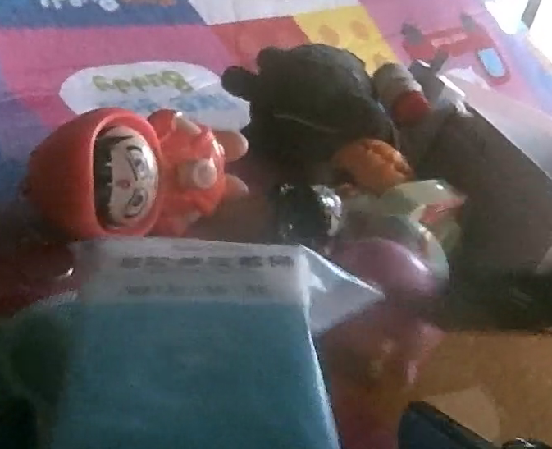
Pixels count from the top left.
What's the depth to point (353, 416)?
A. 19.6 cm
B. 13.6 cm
A.
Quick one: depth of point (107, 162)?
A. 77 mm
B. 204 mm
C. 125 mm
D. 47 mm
B.
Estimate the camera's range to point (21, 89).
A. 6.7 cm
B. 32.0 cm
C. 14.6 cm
B.
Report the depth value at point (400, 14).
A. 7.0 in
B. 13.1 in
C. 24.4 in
C.
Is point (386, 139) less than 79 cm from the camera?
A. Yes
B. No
A.
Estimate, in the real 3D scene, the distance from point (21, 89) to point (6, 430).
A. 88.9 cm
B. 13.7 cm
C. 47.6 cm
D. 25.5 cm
D.
